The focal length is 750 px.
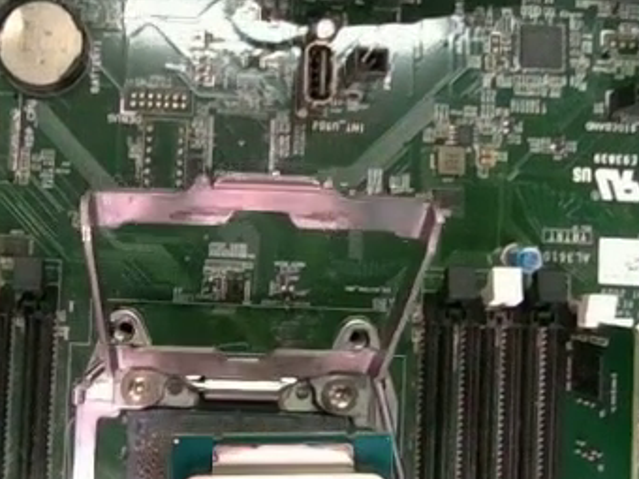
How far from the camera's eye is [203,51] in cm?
17.8

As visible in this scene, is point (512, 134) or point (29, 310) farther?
point (512, 134)

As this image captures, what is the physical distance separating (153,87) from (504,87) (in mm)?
87

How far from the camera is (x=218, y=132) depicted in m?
0.18

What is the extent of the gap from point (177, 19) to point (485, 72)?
3.04 inches

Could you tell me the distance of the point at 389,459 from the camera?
157 millimetres

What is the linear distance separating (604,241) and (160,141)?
11.2 cm

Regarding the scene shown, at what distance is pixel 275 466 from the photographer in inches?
5.98

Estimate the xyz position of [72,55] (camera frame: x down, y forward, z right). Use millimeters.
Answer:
(-43, 167, -57)

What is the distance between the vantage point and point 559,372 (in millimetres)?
183

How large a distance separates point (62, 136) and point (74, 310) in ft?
0.14

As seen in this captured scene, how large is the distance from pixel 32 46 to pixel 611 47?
0.14 meters

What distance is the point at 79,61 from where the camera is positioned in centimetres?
16.8

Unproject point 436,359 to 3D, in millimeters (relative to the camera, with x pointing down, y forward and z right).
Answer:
(28, 182, 27)

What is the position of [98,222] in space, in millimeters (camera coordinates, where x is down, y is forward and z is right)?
(-4, 172, -52)

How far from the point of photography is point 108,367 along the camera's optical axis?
0.556 feet

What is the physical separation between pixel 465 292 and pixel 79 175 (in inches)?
3.64

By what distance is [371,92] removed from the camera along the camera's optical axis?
185mm

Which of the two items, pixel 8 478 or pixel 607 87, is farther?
pixel 607 87

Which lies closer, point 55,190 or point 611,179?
point 55,190

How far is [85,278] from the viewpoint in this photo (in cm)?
17.2
